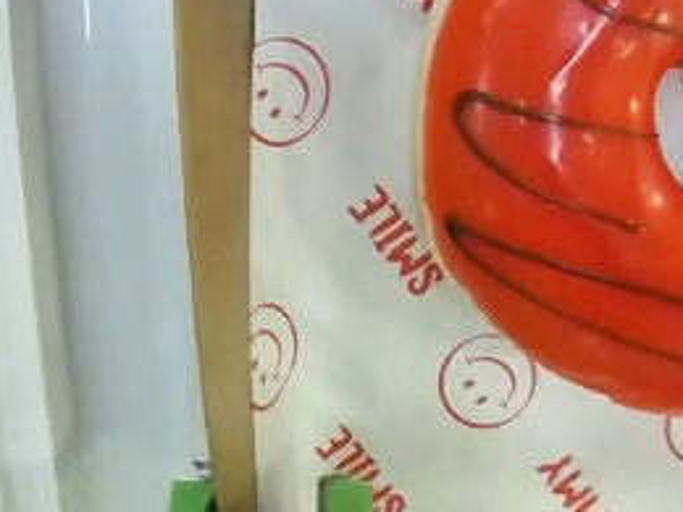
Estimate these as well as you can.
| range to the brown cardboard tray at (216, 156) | 14.5 centimetres |
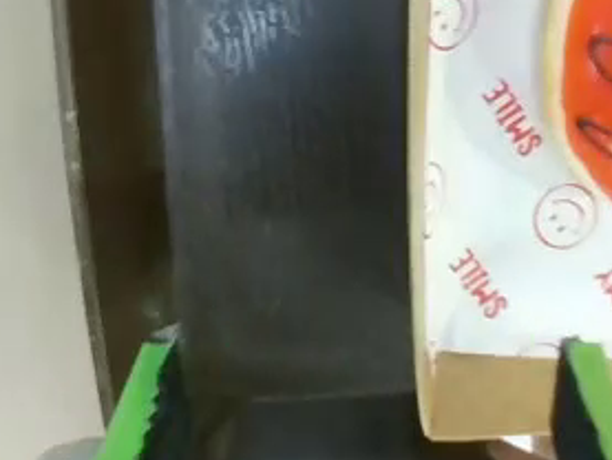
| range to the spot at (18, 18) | 38.0 centimetres |
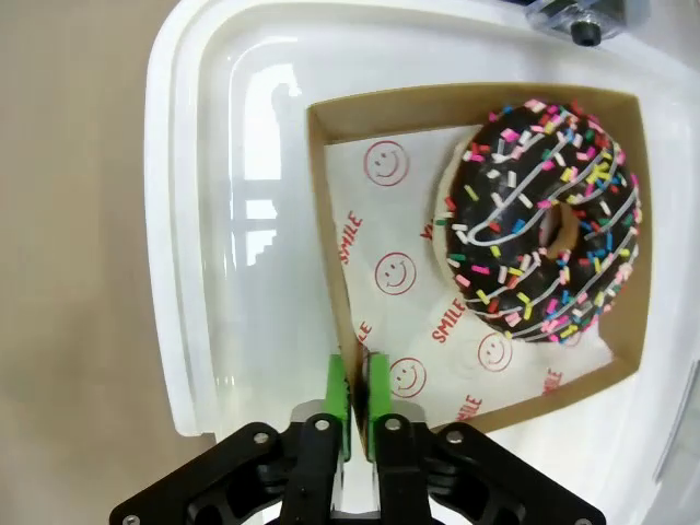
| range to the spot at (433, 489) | 10.3 centimetres |
